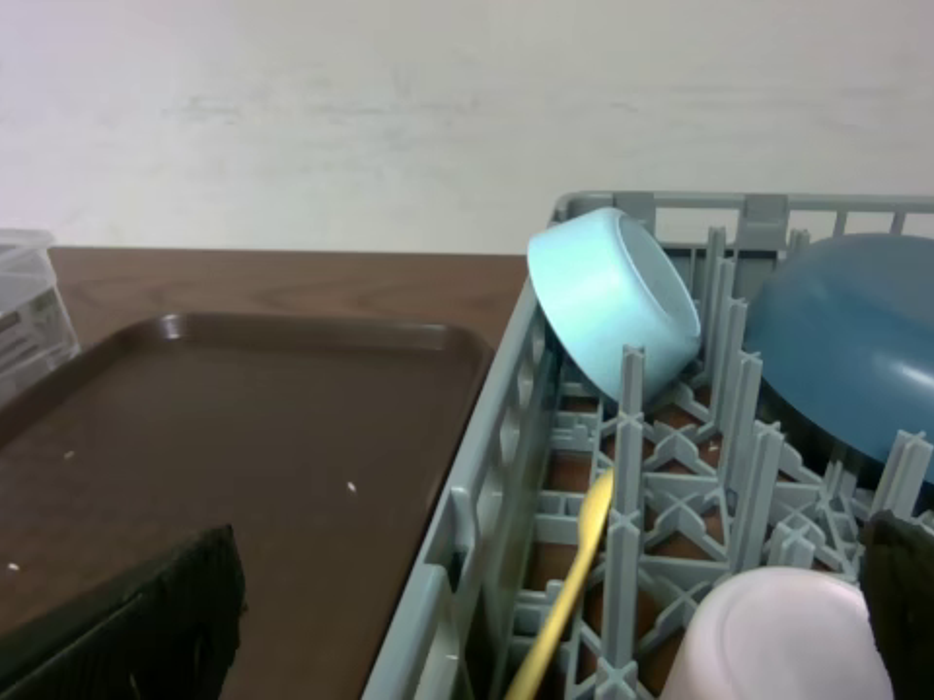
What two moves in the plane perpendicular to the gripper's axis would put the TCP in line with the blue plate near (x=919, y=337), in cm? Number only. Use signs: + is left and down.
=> (-16.4, 3.8)
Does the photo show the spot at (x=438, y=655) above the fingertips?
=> no
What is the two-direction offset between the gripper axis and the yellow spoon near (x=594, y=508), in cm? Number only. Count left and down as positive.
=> (-2.4, 11.3)
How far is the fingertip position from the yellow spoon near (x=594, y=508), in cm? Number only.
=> 19.5
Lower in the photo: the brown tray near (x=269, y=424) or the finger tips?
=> the finger tips
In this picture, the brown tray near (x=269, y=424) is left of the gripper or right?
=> left
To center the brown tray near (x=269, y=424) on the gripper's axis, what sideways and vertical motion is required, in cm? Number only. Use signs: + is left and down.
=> (17.2, 13.9)
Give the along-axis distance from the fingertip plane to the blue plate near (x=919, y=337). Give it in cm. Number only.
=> 17.9
